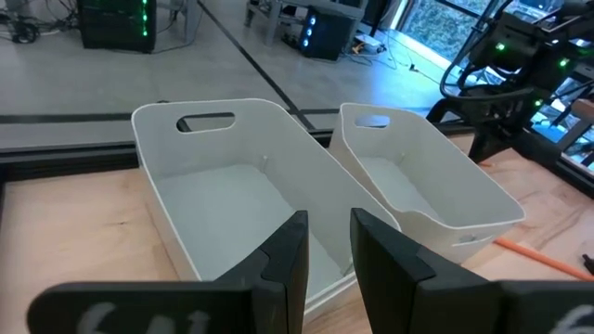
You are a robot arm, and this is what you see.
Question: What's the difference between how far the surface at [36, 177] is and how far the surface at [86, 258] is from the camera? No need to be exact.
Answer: Approximately 4 centimetres

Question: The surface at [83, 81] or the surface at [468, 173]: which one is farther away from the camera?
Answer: The surface at [83, 81]

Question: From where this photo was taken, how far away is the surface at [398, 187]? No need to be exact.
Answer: Approximately 41 centimetres

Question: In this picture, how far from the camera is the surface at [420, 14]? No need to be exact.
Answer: Approximately 431 centimetres

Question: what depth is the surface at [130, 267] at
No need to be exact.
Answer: Approximately 22 centimetres

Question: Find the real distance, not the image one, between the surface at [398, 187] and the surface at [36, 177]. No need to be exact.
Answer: Approximately 39 centimetres

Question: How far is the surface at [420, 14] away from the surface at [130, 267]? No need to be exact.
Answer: Approximately 506 centimetres

